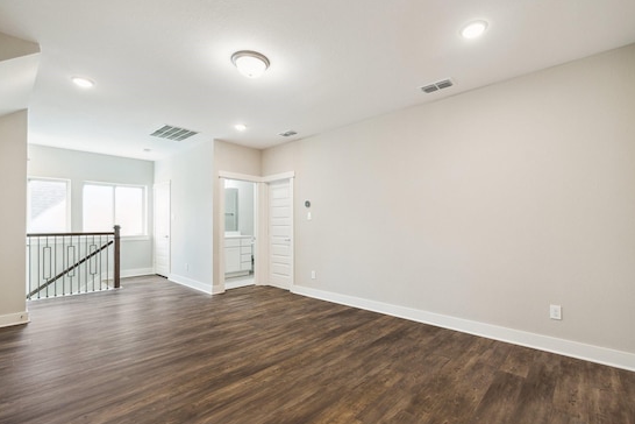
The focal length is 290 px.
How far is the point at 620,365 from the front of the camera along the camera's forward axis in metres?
2.44

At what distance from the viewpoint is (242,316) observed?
12.9 ft

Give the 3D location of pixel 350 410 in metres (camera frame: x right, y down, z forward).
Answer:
(0.22, 1.33, 1.89)

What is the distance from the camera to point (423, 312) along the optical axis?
12.1ft

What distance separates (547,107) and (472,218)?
1.29 metres

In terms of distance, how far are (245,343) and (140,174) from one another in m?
6.04

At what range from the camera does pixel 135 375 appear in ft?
7.74

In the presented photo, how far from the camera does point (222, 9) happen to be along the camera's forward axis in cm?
222

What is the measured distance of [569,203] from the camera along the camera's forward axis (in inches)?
109

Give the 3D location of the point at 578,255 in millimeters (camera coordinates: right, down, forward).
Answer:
(2459, 416, 2704)

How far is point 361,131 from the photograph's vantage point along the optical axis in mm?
4530

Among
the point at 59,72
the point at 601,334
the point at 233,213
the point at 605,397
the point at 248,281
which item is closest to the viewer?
the point at 605,397

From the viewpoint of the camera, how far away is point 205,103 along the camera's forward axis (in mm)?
3842

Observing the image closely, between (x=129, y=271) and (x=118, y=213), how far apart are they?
56.0 inches

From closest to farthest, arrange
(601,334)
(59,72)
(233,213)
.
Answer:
(601,334), (59,72), (233,213)

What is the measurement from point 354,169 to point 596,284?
309 cm

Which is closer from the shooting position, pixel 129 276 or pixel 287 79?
pixel 287 79

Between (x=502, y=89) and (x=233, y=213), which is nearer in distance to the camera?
(x=502, y=89)

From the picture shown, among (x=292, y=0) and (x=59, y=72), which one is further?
(x=59, y=72)

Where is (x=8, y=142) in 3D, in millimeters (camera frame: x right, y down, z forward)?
(-3736, -828, 3613)

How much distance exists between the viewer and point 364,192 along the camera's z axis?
4436 millimetres

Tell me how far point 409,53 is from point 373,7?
0.71m

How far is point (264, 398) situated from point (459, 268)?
2581 mm
